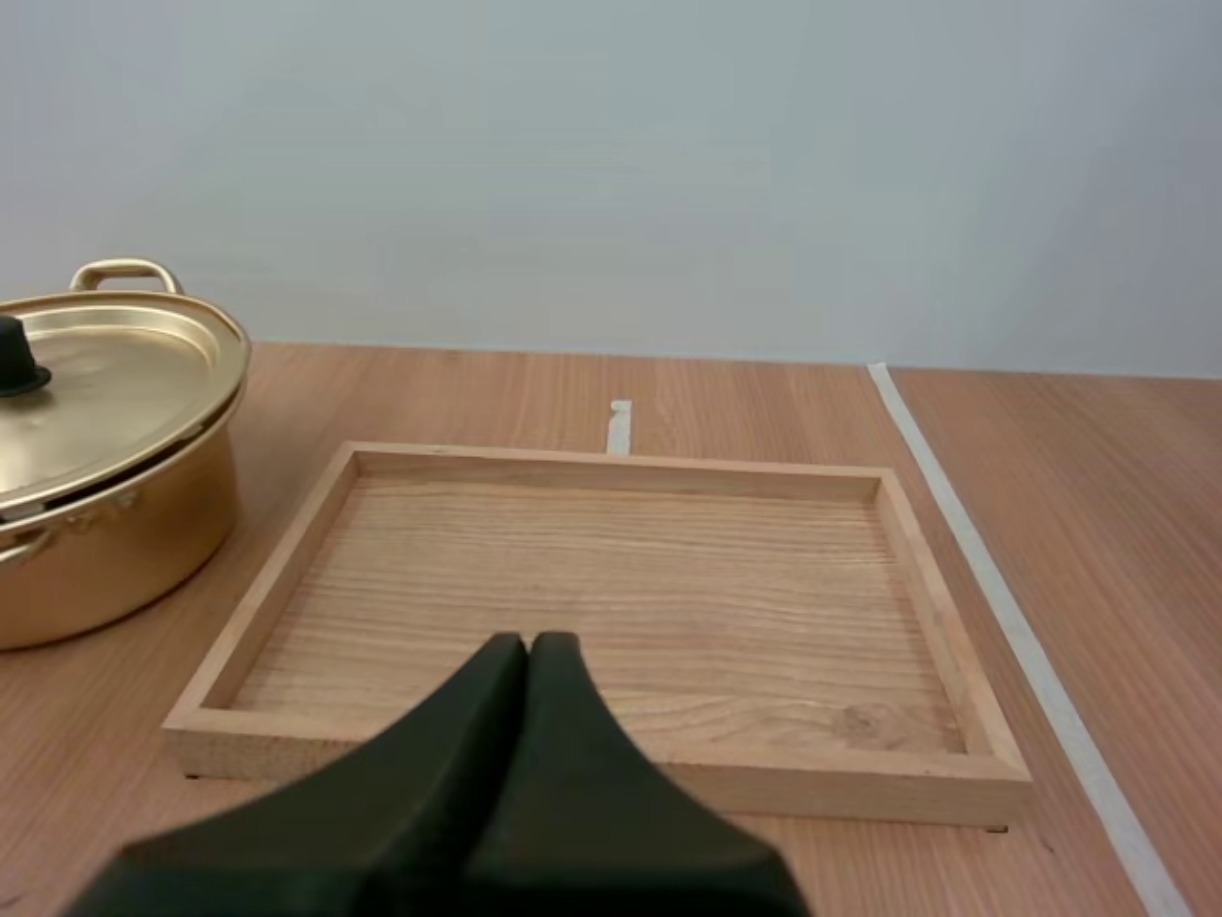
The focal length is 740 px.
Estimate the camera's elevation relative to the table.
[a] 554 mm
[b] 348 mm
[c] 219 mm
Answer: c
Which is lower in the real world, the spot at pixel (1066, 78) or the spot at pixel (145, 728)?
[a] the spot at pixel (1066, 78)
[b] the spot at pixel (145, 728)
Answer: b
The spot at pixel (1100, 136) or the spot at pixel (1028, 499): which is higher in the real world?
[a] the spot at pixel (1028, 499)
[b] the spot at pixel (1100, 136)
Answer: b
